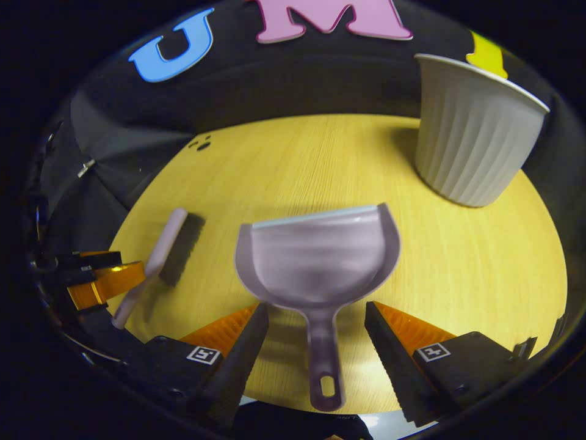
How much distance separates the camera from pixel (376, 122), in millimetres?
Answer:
372mm
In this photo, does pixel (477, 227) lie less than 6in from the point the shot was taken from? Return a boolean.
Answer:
False
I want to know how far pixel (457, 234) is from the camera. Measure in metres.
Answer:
0.185m
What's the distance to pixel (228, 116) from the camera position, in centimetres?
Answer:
44.9cm
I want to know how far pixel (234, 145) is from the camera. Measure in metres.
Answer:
0.410m
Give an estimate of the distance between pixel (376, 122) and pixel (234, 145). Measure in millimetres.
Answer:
337mm
